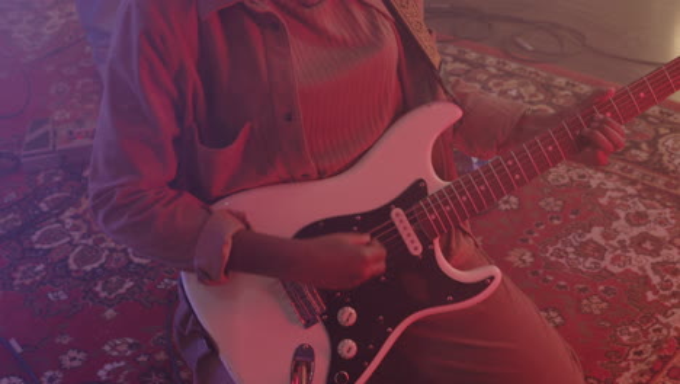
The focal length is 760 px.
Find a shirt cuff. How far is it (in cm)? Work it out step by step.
Position in the image: (217, 245)
Edge pixels: (204, 282), (228, 211)
Size in the image = sqrt((228 - 204)^2 + (282 - 211)^2) = 75 px
True size ≈ 11.0 cm
Depth = focal length * true size / size in the image = 760 * 11.0 / 75 = 111.5 cm
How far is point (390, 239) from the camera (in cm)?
120.3
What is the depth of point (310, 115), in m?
1.197
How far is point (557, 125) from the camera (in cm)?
129.4
